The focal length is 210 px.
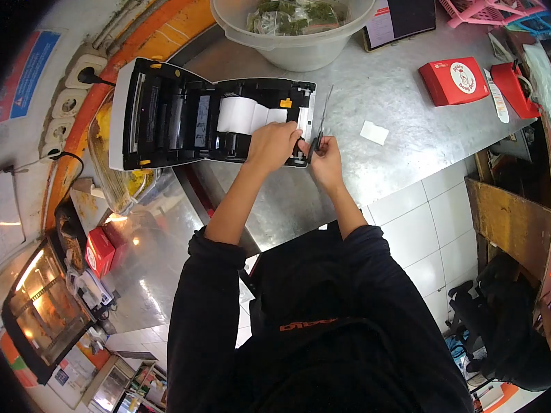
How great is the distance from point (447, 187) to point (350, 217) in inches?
47.09

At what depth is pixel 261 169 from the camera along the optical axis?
32.3cm

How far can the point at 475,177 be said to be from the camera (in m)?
0.860

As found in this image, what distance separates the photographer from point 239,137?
1.224 ft

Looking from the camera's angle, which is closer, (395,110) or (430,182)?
(395,110)

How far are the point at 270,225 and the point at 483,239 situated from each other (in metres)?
1.542

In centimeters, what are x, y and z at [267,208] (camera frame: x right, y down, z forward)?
(-2.0, 0.4, 50.7)

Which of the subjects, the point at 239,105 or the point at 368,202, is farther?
the point at 368,202

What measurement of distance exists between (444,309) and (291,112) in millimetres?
2047

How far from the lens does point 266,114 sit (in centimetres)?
38.7

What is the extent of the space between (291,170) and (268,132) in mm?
160

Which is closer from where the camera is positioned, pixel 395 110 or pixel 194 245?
pixel 194 245

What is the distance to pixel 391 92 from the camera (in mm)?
389

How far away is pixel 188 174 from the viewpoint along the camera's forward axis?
20.24 inches

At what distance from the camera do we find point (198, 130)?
0.414 m

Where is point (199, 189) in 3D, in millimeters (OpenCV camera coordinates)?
(-197, -45, 520)

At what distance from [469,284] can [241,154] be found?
1.971 meters

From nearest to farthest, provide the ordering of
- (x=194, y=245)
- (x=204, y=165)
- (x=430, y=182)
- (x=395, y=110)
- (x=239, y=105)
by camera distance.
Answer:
(x=194, y=245) → (x=239, y=105) → (x=395, y=110) → (x=204, y=165) → (x=430, y=182)

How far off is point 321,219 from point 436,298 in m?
1.638

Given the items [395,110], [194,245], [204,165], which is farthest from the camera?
[204,165]

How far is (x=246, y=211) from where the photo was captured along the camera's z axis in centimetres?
32.0

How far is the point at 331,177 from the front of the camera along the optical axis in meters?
0.363

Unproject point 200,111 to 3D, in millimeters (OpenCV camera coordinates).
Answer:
(-164, -204, 403)
